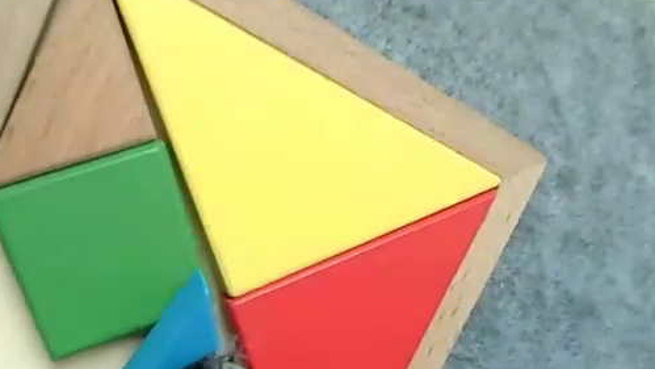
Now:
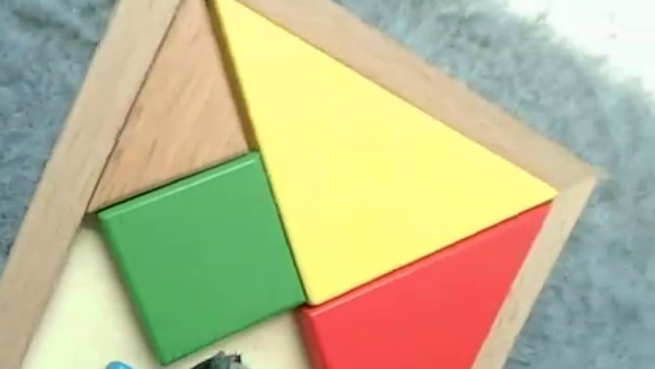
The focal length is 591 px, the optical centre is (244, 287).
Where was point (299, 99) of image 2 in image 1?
[211, 73]
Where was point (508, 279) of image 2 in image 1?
[446, 270]
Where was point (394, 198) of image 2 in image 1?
[318, 183]
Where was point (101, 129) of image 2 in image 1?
out of view
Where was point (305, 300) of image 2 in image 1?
[223, 290]
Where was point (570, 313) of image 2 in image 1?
[521, 307]
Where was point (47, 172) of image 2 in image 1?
out of view
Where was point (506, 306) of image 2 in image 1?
[444, 299]
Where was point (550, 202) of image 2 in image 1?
[494, 190]
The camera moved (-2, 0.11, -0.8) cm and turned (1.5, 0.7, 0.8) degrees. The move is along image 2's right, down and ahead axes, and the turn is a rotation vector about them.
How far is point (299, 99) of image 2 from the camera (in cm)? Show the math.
Same point in image 1: (211, 73)
Lens distortion: small
Without the rotation = (211, 73) rotated by (-1.5, -0.7, -0.8) degrees = (201, 91)
Disparity in x = 201 − 299 = -98 px
Pixels from centre = 201 − 244 = -43 px
Depth = (focal length × move right − pixels from centre × move ahead) / disparity = (591 × (-2) − (-43) × (-0.8)) / (-98) = (-1182 − 34.4) / (-98) = -1216.4 / (-98) = 12.4 cm
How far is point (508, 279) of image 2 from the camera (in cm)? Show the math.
Same point in image 1: (446, 270)
Lens distortion: small
Without the rotation = (446, 270) rotated by (-1.5, -0.7, -0.8) degrees = (438, 283)
Disparity in x = 438 − 508 = -70 px
Pixels from centre = 438 − 244 = 194 px
Depth = (focal length × move right − pixels from centre × move ahead) / disparity = (591 × (-2) − 194 × (-0.8)) / (-70) = (-1182 − (-155.2)) / (-70) = -1026.8 / (-70) = 14.7 cm
